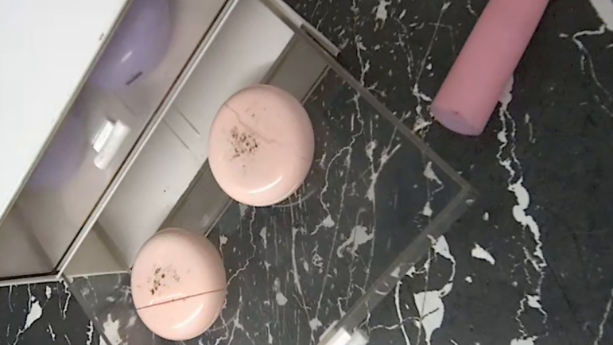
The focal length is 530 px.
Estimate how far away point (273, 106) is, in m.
0.226
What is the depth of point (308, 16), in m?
0.300
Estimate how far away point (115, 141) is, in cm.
20.3
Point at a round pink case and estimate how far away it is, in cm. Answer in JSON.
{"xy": [263, 128], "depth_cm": 22.6}
